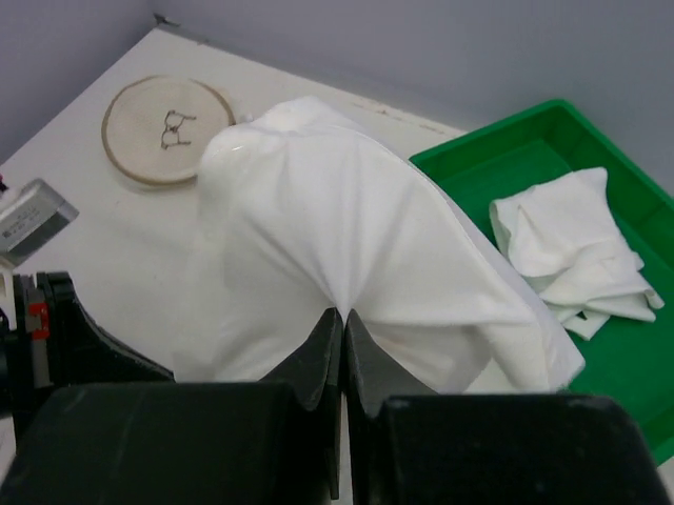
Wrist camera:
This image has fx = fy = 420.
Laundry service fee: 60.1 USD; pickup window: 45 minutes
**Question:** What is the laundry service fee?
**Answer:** 60.1 USD

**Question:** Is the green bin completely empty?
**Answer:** No, there's white cloth in it.

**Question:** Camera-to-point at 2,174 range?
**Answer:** 537 mm

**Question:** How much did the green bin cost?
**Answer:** The photo can't show that.

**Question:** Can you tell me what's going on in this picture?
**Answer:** A black gripper is holding a white cloth above a white surface, with a green bin holding more white cloth on the right and a round, pale object at the upper left.

